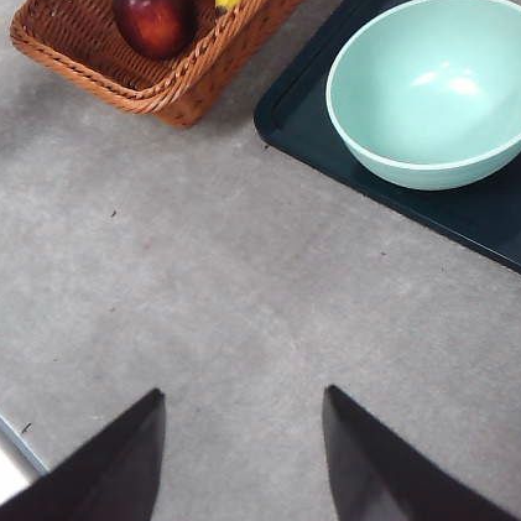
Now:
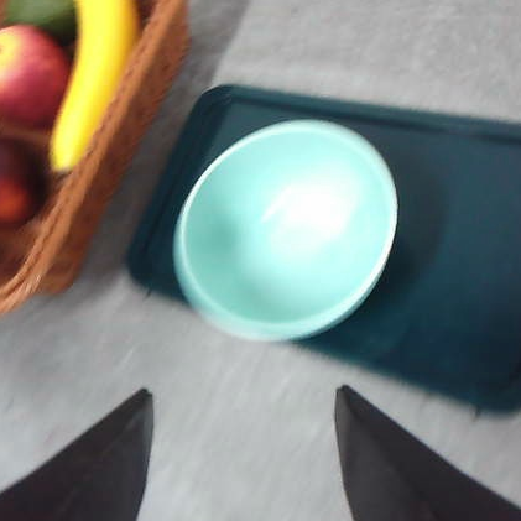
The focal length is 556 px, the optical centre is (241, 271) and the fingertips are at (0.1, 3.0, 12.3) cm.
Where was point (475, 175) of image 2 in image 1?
out of view
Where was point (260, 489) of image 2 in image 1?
[340, 326]
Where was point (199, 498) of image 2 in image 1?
[277, 324]
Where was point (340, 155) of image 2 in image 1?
[517, 27]
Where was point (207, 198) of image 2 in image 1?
[364, 48]
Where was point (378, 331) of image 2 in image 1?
[498, 214]
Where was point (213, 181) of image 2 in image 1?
[374, 33]
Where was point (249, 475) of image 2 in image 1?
[331, 313]
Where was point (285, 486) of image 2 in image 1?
[366, 329]
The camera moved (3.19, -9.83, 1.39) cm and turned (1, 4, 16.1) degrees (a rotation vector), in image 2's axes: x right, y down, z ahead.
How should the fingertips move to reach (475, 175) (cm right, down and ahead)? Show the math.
Same point in image 1: out of view, so can't triangulate
Depth ~ 32.8 cm
Right of the camera = (x - centre x) * depth / focal length = (475 - 241) * 32.8 / 556 = 13.8 cm
Down from the camera = (y - centre y) * depth / focal length = (175 - 271) * 32.8 / 556 = -5.7 cm
Offset = (right, down, depth) - fingertips = (13.8, -5.7, 32.8) - (0.1, 3.0, 12.3) = (13.7, -8.7, 20.5) cm
Is that point where the fingertips would close? no
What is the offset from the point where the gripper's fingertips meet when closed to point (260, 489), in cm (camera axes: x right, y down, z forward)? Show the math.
Same point in image 1: (340, 326)
Lens distortion: small
With the camera's turn undone = (340, 326) rotated by (-1, -4, -16.1) degrees = (314, 311)
Shift in y = 311 - 489 = -178 px
Pixels from centre = 311 - 271 = 40 px
Depth = (focal length * move down - pixels from centre * move ahead) / shift = (556 * (-9.83) - 40 * 1.39) / (-178) = (-5465.48 - 55.6) / (-178) = -5521.08 / (-178) = 31.0 cm
Right of the camera = (x - centre x) * depth / focal length = (260 - 241) * 31.0 / 556 = 1.1 cm
Down from the camera = (y - centre y) * depth / focal length = (489 - 271) * 31.0 / 556 = 12.2 cm
Offset = (right, down, depth) - fingertips = (1.1, 12.2, 31.0) - (0.1, 3.0, 12.3) = (1.0, 9.2, 18.7) cm
Is that point where the fingertips would close? no
